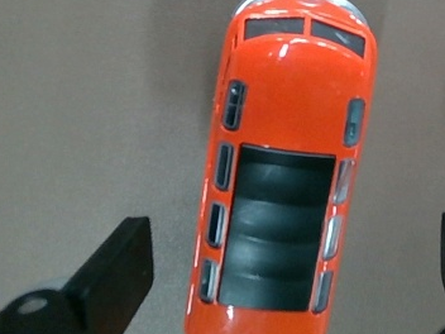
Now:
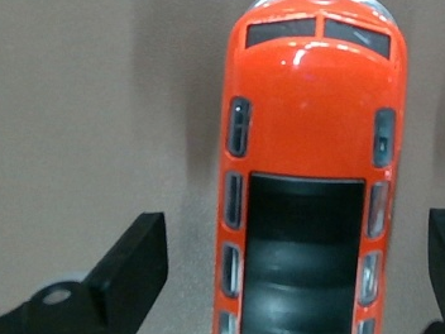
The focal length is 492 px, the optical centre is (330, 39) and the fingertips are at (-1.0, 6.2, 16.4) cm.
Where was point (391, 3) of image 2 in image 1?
[364, 6]
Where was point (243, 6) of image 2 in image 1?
out of view
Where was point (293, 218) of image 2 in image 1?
[273, 184]
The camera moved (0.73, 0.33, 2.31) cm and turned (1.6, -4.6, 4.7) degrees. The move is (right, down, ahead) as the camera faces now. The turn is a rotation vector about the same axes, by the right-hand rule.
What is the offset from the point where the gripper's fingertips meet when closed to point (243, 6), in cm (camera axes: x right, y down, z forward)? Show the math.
In image 1: out of view, so can't triangulate
Depth ≈ 16.5 cm
Right of the camera = (x - centre x) · depth / focal length = (243 - 330) · 16.5 / 492 = -2.9 cm
Down from the camera = (y - centre y) · depth / focal length = (6 - 39) · 16.5 / 492 = -1.1 cm
Offset = (right, down, depth) - fingertips = (-2.9, -1.1, 16.5) - (-1.0, 6.2, 16.4) = (-1.9, -7.3, 0.1) cm
Between the fingers? no
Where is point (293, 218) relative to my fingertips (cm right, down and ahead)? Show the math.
In image 1: (273, 184)
Lens distortion: small
With the camera's turn undone = (273, 184) rotated by (-1.6, 4.6, -4.7) degrees = (325, 201)
Parallax in x = 325 - 293 = 32 px
Pixels from centre = 325 - 330 = -5 px
Depth = (focal length · move right - pixels from centre · move ahead) / parallax = (492 · 0.73 - (-5) · 2.31) / 32 = (359.16 - (-11.55)) / 32 = 370.71 / 32 = 11.6 cm
Right of the camera = (x - centre x) · depth / focal length = (293 - 330) · 11.6 / 492 = -0.9 cm
Down from the camera = (y - centre y) · depth / focal length = (218 - 39) · 11.6 / 492 = 4.2 cm
Offset = (right, down, depth) - fingertips = (-0.9, 4.2, 11.6) - (-1.0, 6.2, 16.4) = (0.1, -2.0, -4.8) cm
Between the fingers? no
